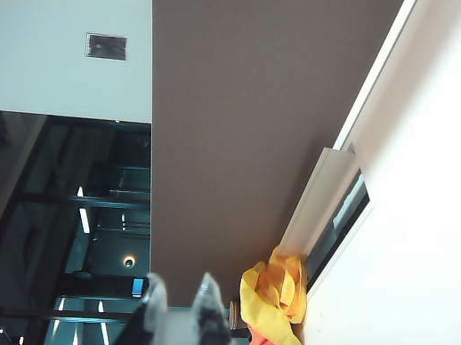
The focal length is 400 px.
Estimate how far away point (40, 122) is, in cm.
415.0
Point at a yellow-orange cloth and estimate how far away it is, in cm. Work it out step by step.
Location: (272, 287)
Opposite edges: (240, 296), (305, 296)
Span in the image = 305 - 240 = 65 px
Real span ≈ 14.2 cm
Depth = focal length × real span / span in the image = 400 × 14.2 / 65 = 87.4 cm
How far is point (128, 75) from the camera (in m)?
2.314
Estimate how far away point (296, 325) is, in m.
0.905
